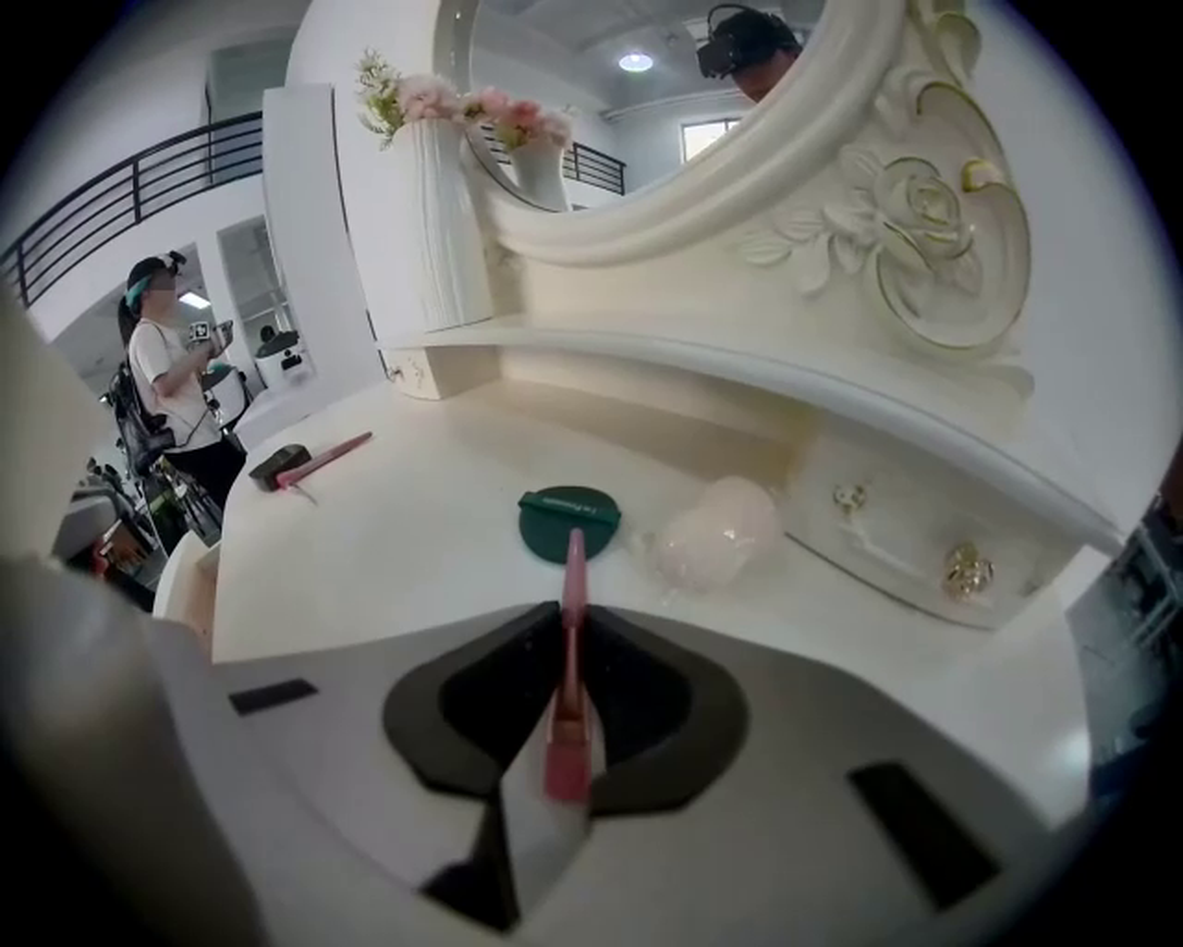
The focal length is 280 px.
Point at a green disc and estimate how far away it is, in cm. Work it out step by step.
Location: (566, 520)
Opposite edges: (518, 525), (618, 525)
Size in pixels = 618 - 518 = 100 px
Physical size: about 5.5 cm
Depth = focal length * physical size / size in pixels = 280 * 5.5 / 100 = 15.4 cm
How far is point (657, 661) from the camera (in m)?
0.067
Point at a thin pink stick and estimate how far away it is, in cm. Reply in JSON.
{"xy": [573, 566], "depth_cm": 12.4}
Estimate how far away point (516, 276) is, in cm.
28.6
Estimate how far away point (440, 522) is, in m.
0.166
